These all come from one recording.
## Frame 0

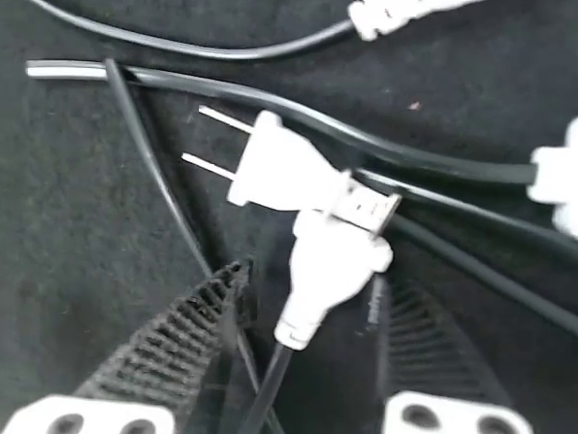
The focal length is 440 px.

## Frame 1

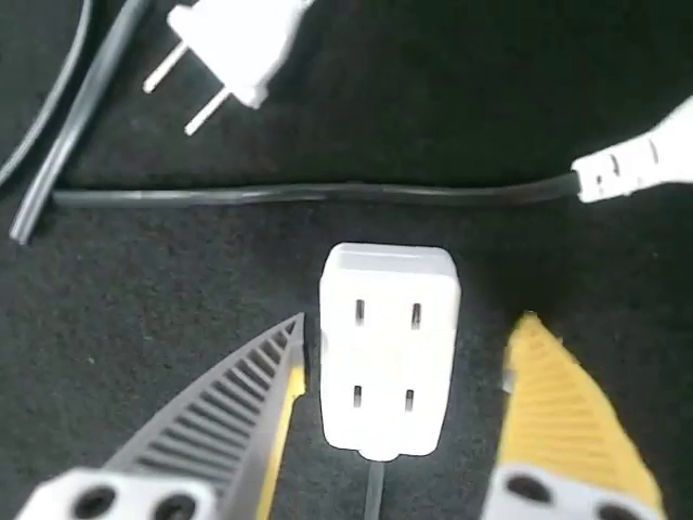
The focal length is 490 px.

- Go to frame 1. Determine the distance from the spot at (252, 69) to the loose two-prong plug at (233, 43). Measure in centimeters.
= 0.7
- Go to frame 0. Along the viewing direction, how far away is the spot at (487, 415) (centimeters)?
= 7.5
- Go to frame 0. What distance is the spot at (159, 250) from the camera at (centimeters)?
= 13.0
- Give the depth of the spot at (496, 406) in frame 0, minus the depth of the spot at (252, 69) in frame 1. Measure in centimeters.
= -3.9
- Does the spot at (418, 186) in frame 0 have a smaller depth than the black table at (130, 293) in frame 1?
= Yes
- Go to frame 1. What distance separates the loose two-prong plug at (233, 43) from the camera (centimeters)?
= 11.6
